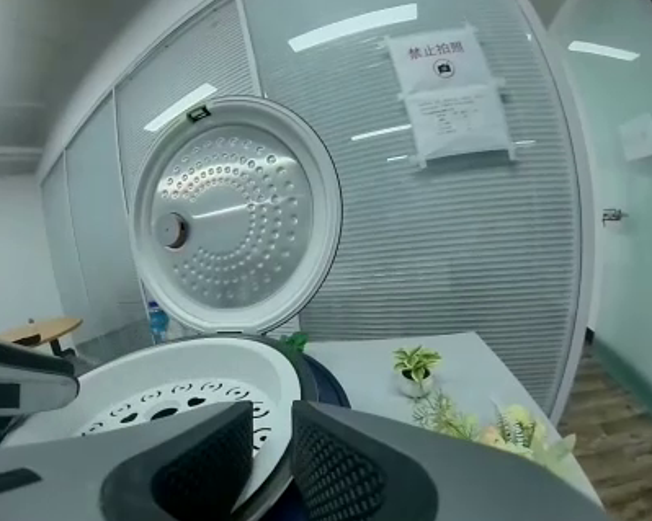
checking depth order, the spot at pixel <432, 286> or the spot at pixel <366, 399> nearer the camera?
The spot at pixel <366, 399>.
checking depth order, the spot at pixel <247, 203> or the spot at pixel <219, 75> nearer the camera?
The spot at pixel <247, 203>.
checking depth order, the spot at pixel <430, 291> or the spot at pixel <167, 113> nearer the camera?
The spot at pixel <430, 291>.
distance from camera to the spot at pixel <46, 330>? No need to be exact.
About 38in.
